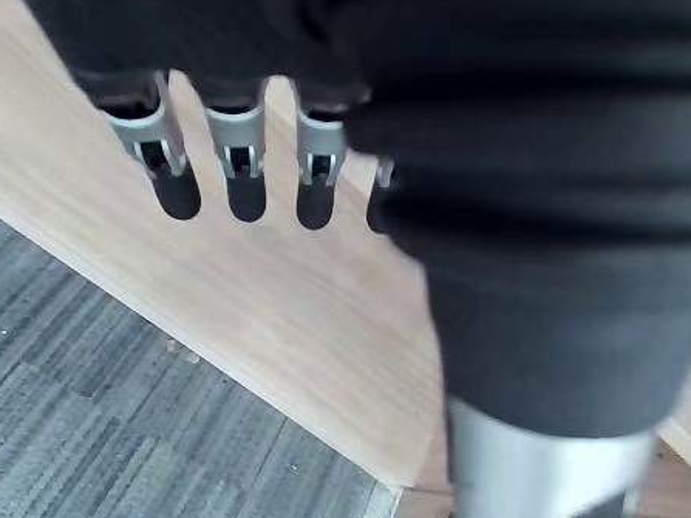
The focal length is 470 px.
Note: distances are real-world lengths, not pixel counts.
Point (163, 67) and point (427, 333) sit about 28 in from each other.
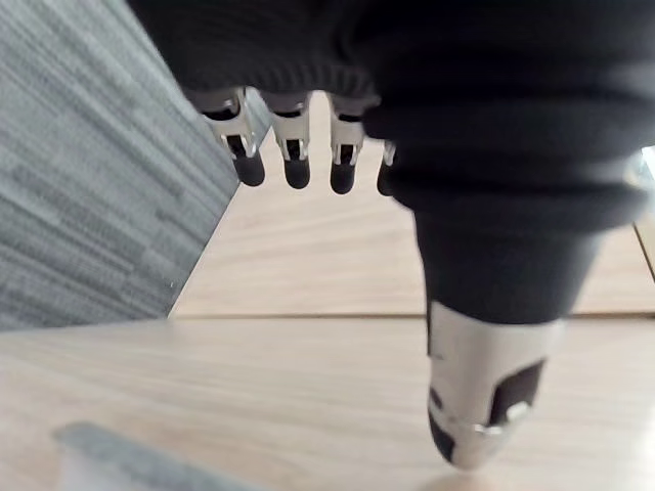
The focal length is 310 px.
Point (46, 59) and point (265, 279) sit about 22 in from each other.
